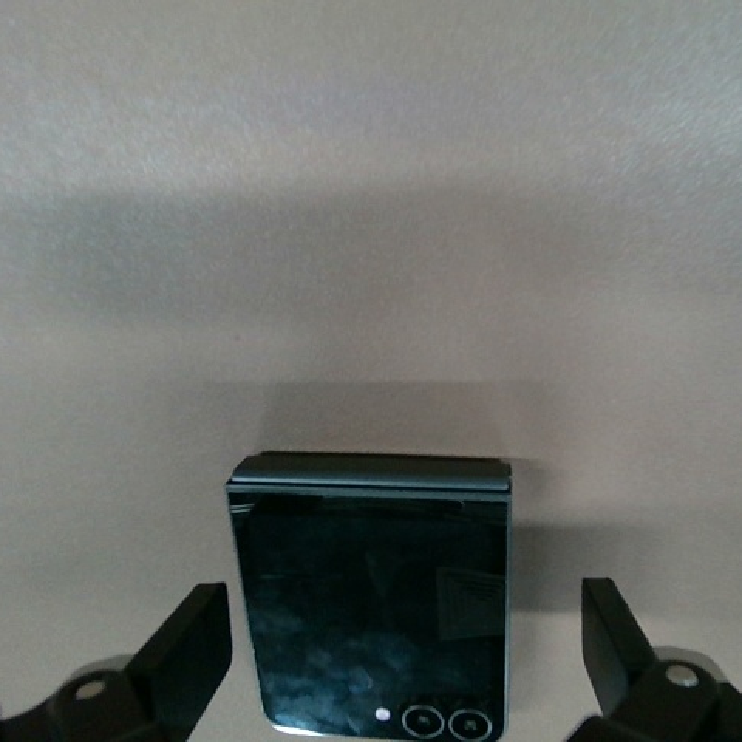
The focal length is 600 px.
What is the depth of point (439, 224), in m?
0.140
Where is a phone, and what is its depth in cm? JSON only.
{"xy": [374, 557], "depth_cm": 14.8}
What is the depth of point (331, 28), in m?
0.130
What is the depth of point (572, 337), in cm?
14.5
